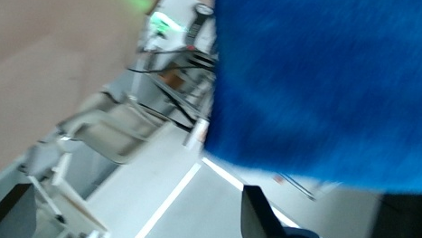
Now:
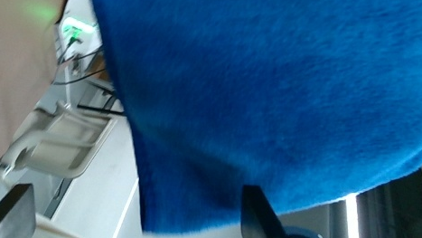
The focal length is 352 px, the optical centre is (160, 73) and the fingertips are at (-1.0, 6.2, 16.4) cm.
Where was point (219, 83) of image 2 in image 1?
[301, 43]
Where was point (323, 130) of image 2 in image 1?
[386, 108]
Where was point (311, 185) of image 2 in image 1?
[362, 160]
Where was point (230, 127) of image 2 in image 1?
[301, 83]
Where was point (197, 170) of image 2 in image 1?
[262, 115]
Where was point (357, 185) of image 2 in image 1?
[411, 174]
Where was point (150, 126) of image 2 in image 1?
[233, 65]
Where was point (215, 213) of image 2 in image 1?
[268, 155]
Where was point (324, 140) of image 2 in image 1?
[385, 117]
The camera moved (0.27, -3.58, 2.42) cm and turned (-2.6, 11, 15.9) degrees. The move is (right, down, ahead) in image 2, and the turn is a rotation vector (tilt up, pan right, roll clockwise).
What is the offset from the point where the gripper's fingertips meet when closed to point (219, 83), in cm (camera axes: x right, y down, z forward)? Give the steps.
Same point in image 1: (301, 43)
Lens distortion: small
Corrected for the turn = (301, 43) rotated by (2.6, -11, -15.9) degrees = (214, 2)
Parallax in y = 2 - 83 = -81 px
Pixels from centre = 2 - 73 = -71 px
Depth = (focal length * move down - pixels from centre * move ahead) / parallax = (352 * (-3.58) - (-71) * 2.42) / (-81) = (-1260.16 - (-171.82)) / (-81) = -1088.34 / (-81) = 13.4 cm
Right of the camera = (x - centre x) * depth / focal length = (219 - 160) * 13.4 / 352 = 2.2 cm
Down from the camera = (y - centre y) * depth / focal length = (83 - 73) * 13.4 / 352 = 0.4 cm
From the fingertips = (right, down, depth) - fingertips = (2.2, 0.4, 13.4) - (-1.0, 6.2, 16.4) = (3.2, -5.8, -3.0) cm
Between the fingers? no
